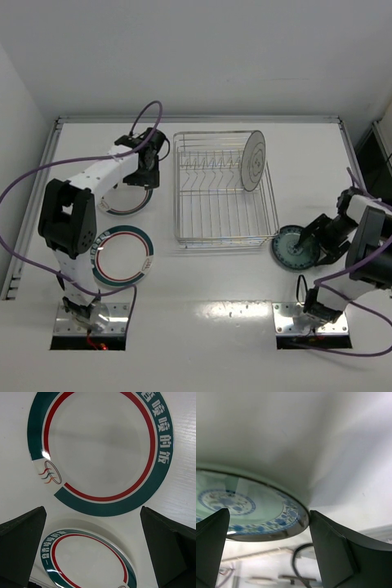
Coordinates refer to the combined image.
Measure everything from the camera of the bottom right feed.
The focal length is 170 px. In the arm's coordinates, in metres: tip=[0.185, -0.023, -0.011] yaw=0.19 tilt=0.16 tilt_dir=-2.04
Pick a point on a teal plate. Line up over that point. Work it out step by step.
Teal plate: pixel (217, 500)
Going straight down, the gripper lands at: (268, 508)
Offset right in the picture ≈ -0.044 m
Offset up in the picture ≈ 0.009 m
Picture right, in the arm's axes = (cos(yaw), sin(yaw)) = (cos(0.19), sin(0.19)) = (0.982, 0.189)
Picture up, in the arm's axes = (-sin(yaw), cos(yaw)) = (-0.189, 0.982)
Move = offset right × picture right + offset up × picture up = -0.044 × (0.982, 0.189) + 0.009 × (-0.189, 0.982) = (-0.045, 0.001) m
New position = tip + move = (0.185, -0.023) + (-0.045, 0.001) = (0.140, -0.022) m
Distance to move = √((-0.045)² + 0.001²) = 0.045 m
Lined up to begin with (within 0.02 m)? 0.045 ≥ 0.02, so no
